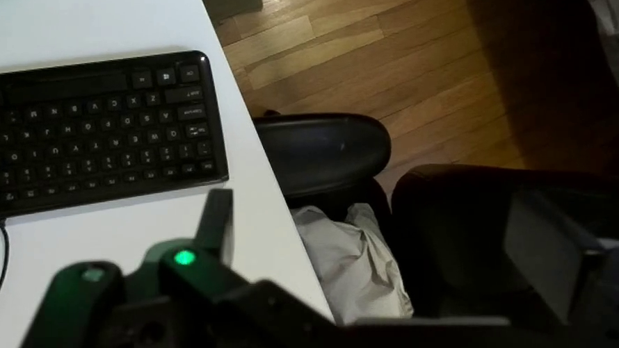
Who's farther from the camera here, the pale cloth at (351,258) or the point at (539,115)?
point at (539,115)
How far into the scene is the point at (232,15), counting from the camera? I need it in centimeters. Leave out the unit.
121.5
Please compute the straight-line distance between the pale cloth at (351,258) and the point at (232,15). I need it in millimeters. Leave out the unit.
728
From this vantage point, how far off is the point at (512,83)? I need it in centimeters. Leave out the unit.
141.6
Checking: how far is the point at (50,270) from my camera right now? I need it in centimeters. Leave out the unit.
50.3
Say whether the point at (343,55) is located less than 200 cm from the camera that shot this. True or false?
true
